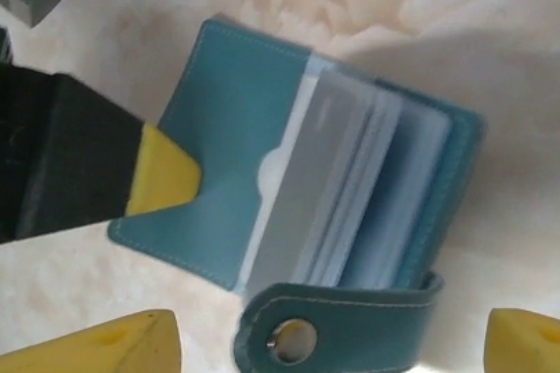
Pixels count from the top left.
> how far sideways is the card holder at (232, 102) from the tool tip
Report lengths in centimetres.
Left 4.1 centimetres.
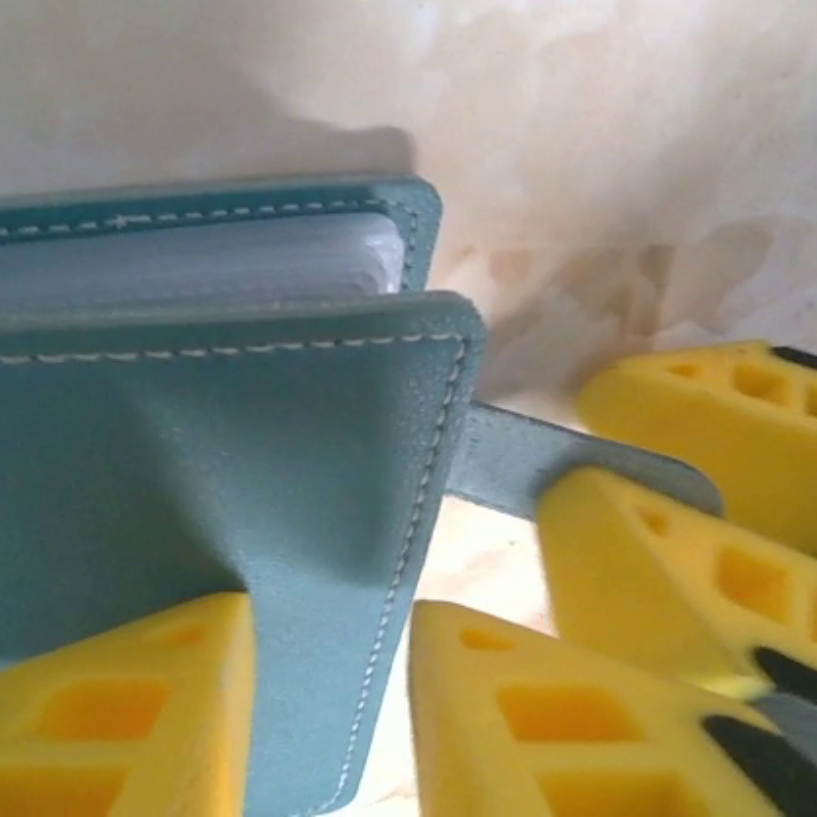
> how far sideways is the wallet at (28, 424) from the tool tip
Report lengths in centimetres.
Left 2.8 centimetres.
